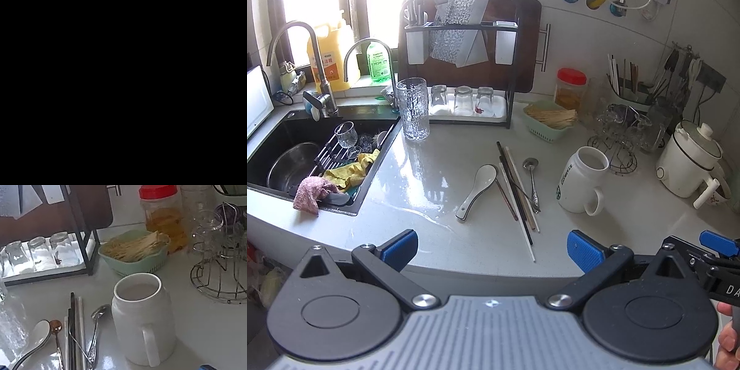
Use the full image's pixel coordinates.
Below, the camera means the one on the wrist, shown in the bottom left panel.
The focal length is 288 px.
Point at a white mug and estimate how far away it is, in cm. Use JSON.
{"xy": [144, 317], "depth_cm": 37.2}
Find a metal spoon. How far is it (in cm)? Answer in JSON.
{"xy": [100, 312], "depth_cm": 55.7}
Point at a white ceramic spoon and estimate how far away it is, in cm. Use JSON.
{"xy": [33, 344], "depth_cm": 52.1}
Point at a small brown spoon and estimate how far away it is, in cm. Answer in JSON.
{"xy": [57, 342], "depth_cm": 51.7}
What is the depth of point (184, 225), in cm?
66.3
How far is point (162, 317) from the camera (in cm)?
38.2
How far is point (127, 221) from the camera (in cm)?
76.3
